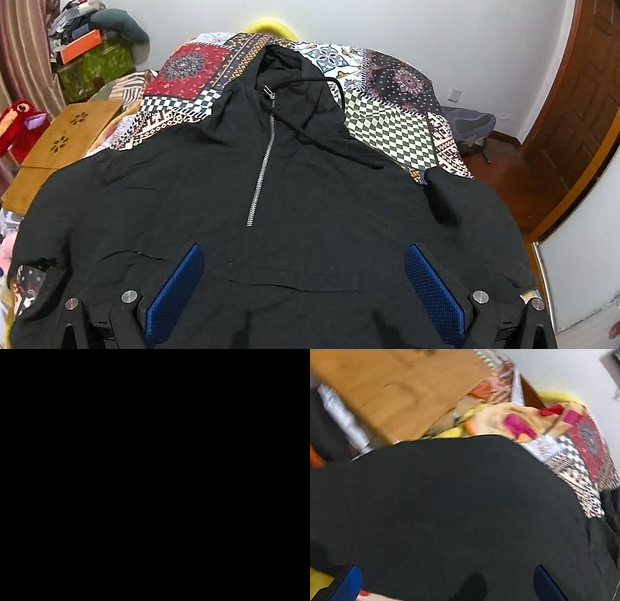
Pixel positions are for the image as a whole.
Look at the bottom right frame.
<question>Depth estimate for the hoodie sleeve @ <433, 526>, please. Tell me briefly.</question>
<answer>Maybe 15.5 cm.</answer>
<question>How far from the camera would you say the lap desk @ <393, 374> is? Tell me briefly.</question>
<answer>Close to 33.3 cm.</answer>
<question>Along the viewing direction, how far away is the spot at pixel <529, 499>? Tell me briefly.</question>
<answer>About 21.1 cm.</answer>
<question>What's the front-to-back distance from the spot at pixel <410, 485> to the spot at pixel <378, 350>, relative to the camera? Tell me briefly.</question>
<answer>It's 16.1 cm farther away.</answer>
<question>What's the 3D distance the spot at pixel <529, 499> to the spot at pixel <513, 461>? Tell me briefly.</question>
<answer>~4.7 cm</answer>
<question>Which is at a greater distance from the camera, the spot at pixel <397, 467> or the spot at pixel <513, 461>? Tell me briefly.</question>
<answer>The spot at pixel <513, 461> sits farther back.</answer>
